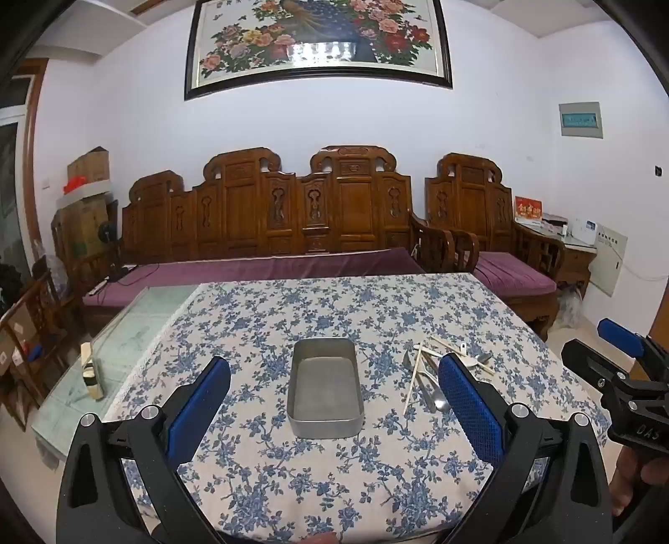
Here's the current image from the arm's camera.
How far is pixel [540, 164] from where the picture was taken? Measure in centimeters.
Depth: 137.0 cm.
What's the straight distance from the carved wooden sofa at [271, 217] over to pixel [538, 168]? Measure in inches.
Approximately 80.5 in.
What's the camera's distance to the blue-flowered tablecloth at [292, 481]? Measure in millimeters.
Roughly 291 mm from the viewpoint.
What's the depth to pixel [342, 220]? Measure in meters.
1.496 m from the camera.
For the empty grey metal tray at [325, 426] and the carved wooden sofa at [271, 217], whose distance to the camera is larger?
That would be the carved wooden sofa.
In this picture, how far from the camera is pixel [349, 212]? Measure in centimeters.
I'd say 148.9 cm.
